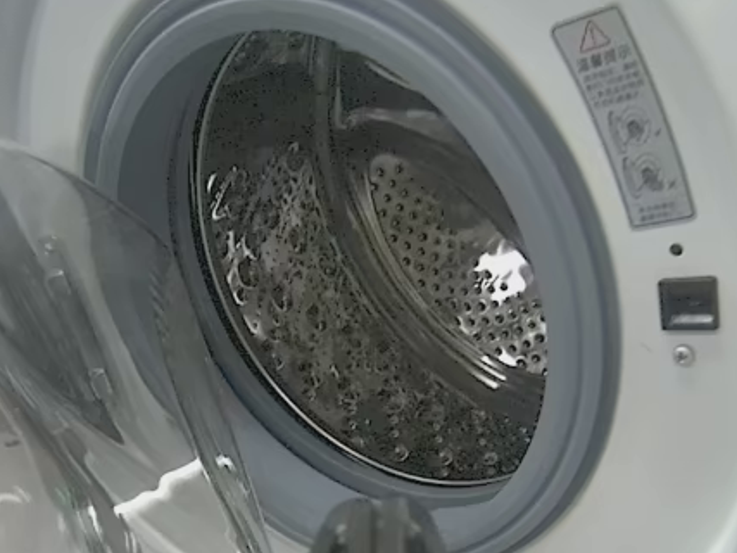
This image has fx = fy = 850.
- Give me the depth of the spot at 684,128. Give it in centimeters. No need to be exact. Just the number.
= 31
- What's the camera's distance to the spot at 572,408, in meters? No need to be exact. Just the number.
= 0.37
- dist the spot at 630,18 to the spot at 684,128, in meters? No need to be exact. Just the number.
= 0.04
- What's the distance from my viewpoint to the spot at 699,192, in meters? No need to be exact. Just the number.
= 0.32
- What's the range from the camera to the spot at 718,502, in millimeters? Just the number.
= 350
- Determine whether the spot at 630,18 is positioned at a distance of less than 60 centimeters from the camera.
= yes
